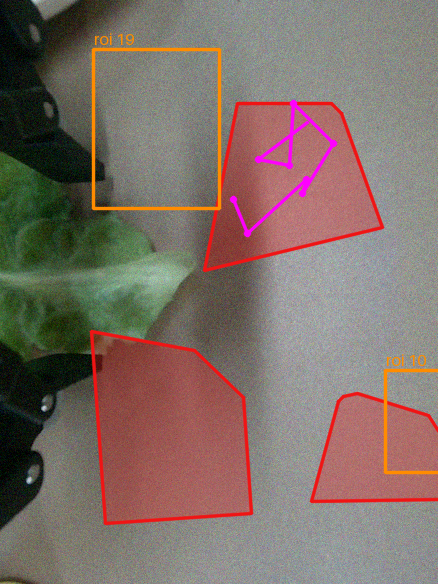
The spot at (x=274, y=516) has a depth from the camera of 15cm.
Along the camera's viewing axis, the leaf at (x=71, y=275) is 14cm out.
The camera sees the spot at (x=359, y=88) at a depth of 14cm.
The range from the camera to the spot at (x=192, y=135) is 15cm.
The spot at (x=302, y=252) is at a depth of 15cm.
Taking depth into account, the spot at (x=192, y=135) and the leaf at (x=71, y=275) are 8cm apart.
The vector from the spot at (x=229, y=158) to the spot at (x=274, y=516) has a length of 16cm.
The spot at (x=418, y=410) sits 14cm from the camera.
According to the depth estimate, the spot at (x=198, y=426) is 16cm from the camera.
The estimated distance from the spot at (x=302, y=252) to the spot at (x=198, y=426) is 9cm.
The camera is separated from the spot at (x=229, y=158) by 15cm.
